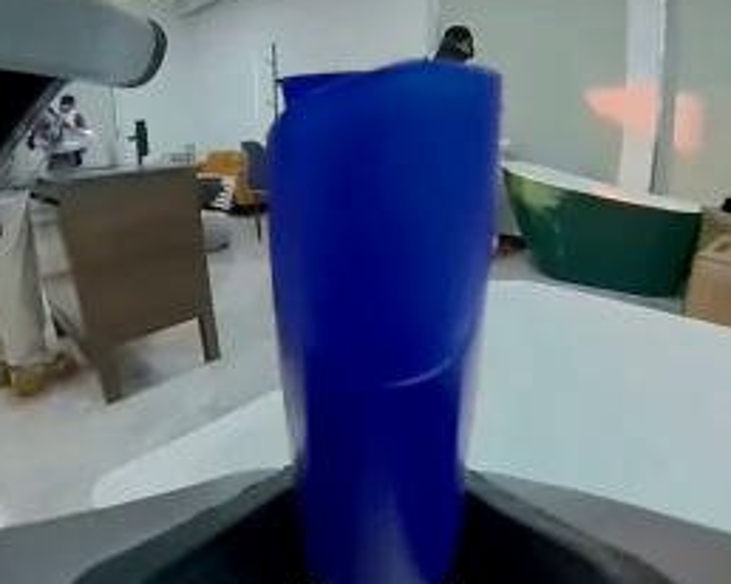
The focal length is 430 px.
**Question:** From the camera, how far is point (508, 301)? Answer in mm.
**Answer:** 749 mm

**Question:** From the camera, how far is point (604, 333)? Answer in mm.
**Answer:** 644 mm

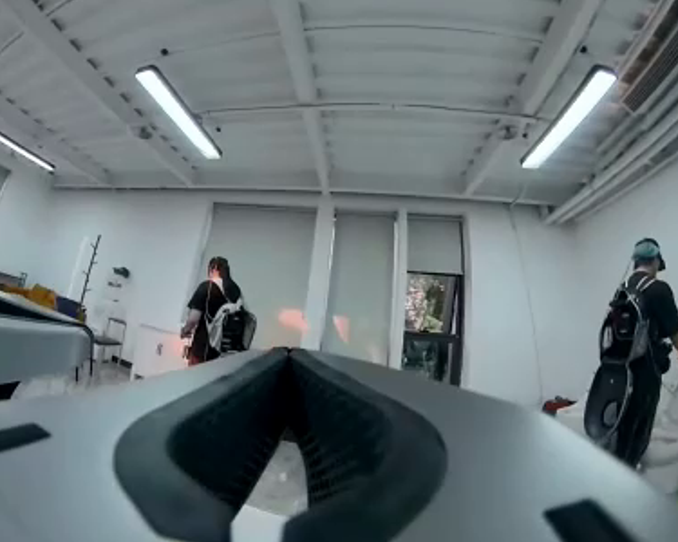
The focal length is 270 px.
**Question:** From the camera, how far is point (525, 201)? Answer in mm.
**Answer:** 3037 mm

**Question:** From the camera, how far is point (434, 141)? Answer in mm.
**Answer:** 2459 mm

